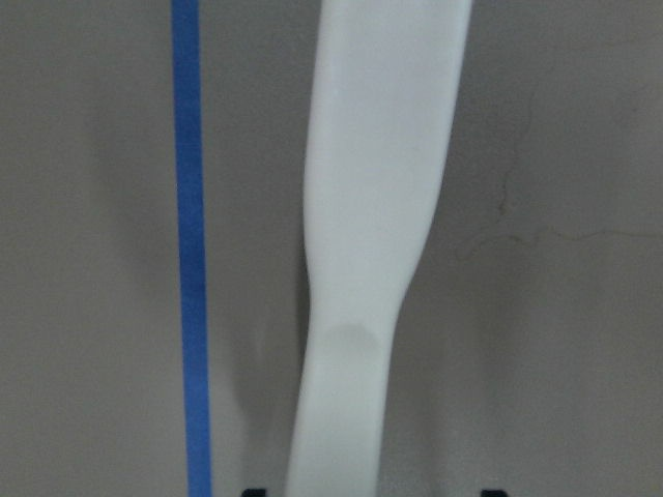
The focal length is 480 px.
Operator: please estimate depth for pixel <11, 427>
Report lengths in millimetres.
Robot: I'd estimate 191mm.
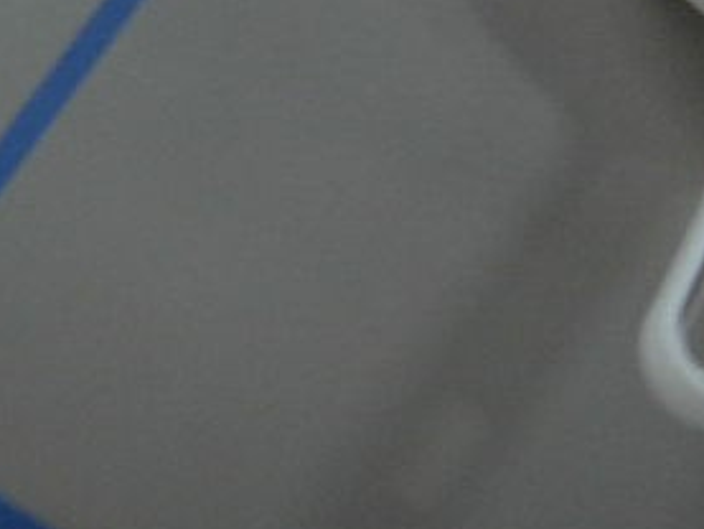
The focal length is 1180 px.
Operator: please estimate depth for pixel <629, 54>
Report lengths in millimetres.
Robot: I'd estimate 355mm.
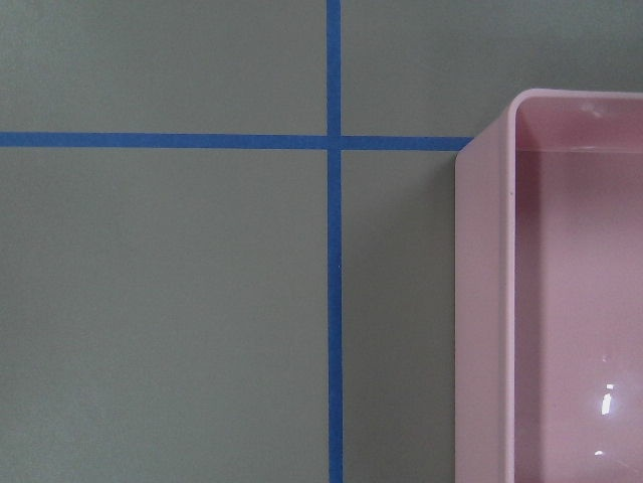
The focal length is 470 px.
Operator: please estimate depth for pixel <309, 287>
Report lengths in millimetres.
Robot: I'd estimate 339mm.
